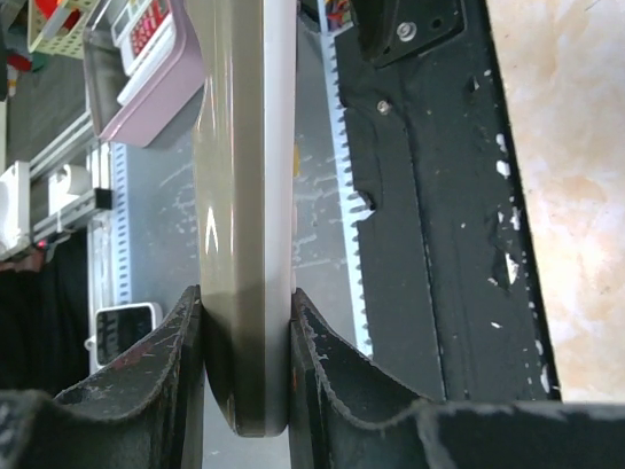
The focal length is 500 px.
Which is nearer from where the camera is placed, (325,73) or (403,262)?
(403,262)

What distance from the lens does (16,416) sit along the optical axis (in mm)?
32

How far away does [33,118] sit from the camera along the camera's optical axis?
10.210ft

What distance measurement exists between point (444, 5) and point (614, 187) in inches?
6.28

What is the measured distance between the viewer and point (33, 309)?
0.914 metres

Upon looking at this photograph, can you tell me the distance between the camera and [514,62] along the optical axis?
12.46 inches

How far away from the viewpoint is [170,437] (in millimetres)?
70

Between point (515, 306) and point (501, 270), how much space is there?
0.075 feet

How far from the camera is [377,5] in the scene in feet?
0.379

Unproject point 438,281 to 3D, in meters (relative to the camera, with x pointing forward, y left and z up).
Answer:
(0.338, -0.082, -0.031)

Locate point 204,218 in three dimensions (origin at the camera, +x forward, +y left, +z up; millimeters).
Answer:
(112, 25, 4)

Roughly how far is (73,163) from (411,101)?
1.906ft

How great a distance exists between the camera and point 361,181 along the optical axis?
0.380 meters

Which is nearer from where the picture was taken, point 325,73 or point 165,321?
point 165,321

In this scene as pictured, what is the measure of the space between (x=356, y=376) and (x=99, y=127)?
1.924 ft

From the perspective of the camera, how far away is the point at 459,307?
32.9cm

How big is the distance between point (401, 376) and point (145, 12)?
1.640 ft

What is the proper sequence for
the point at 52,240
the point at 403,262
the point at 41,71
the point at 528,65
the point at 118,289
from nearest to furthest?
the point at 528,65 < the point at 403,262 < the point at 118,289 < the point at 52,240 < the point at 41,71

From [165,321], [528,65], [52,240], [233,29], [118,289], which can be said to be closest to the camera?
[233,29]

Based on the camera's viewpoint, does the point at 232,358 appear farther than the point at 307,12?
No

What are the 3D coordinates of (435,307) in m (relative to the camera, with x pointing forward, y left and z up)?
(0.339, -0.080, -0.049)

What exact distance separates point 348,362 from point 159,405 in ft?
0.118

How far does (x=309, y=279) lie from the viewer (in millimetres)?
409
